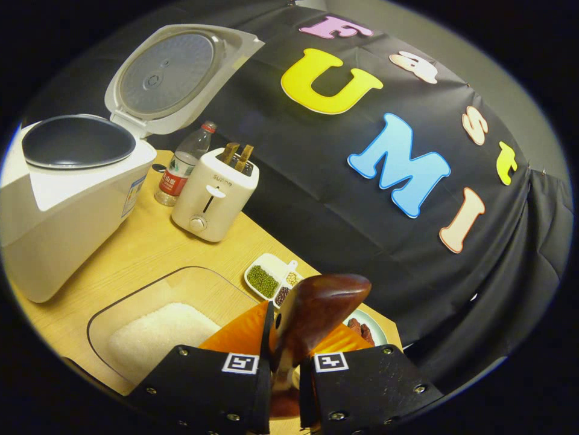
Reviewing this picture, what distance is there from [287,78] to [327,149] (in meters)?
0.333

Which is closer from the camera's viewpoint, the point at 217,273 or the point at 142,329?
the point at 142,329

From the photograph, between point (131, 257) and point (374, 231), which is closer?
point (131, 257)

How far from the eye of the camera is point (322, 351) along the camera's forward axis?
0.235 ft

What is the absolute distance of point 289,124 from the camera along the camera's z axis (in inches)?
22.60

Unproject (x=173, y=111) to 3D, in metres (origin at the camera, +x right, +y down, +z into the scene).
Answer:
(-0.152, -0.161, 0.188)

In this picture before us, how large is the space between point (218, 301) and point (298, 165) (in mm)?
504

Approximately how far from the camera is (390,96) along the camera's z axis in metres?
0.511

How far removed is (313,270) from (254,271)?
0.239 m

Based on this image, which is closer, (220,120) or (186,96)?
(186,96)

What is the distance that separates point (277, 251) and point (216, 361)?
1.497ft

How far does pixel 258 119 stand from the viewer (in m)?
0.576

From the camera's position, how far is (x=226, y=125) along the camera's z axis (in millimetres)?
587

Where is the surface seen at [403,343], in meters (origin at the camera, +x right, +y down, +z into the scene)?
(0.555, 0.674, 0.619)

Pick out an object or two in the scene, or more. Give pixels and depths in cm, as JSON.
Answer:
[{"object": "dark wooden spoon", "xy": [312, 308], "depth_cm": 5.9}, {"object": "table", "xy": [155, 241], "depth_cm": 26.7}]

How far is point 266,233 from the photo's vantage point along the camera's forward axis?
0.566 m

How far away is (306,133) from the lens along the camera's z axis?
58.0 cm

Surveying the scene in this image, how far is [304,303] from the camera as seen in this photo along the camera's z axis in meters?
0.060
